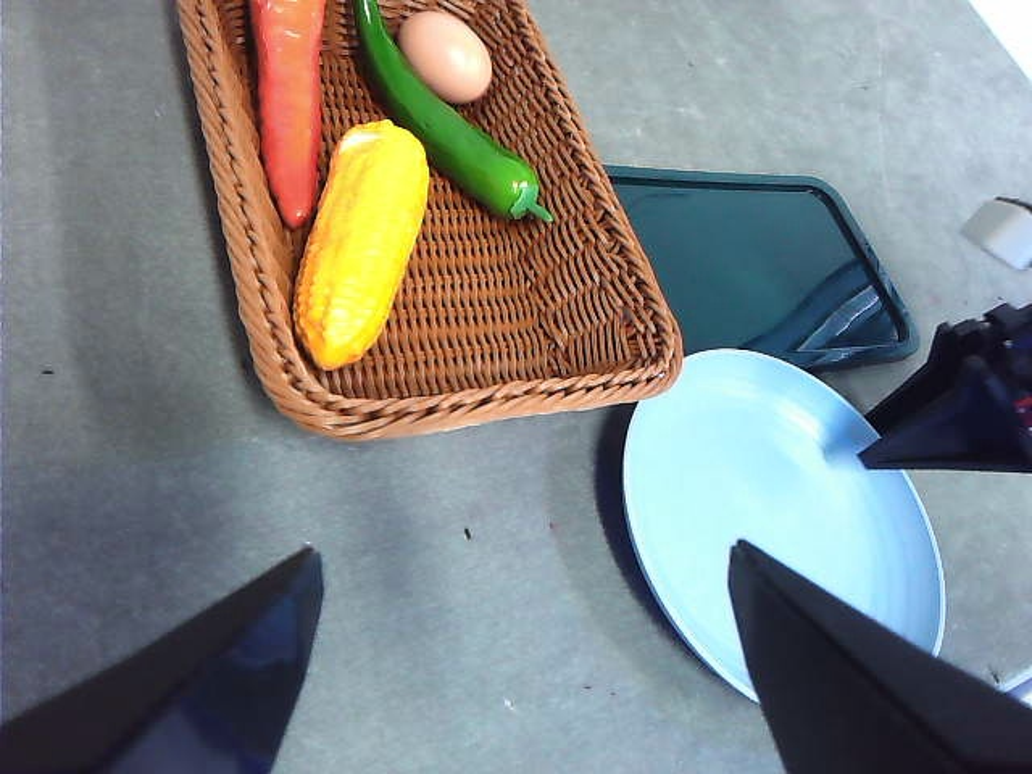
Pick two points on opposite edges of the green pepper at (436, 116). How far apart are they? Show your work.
Physical size: about 14.0 cm
Edges: (358, 32), (526, 214)
Size in the image = sqrt((526 - 358)^2 + (214 - 32)^2) = 248 px
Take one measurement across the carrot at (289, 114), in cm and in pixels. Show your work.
Physical size: about 2.8 cm
Edges: (258, 114), (320, 114)
Size in the image = 320 - 258 = 62 px
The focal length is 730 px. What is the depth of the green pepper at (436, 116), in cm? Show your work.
Depth = focal length * physical size / size in the image = 730 * 14.0 / 248 = 41.2 cm
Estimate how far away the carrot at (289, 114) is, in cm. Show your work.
Depth = focal length * physical size / size in the image = 730 * 2.8 / 62 = 33.0 cm
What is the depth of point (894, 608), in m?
0.410
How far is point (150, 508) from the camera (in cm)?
28.7
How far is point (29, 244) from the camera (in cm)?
31.9
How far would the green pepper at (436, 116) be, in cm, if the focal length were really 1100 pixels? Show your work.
Depth = focal length * physical size / size in the image = 1100 * 14.0 / 248 = 62.1 cm
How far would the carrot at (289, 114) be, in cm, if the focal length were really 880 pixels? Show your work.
Depth = focal length * physical size / size in the image = 880 * 2.8 / 62 = 39.7 cm
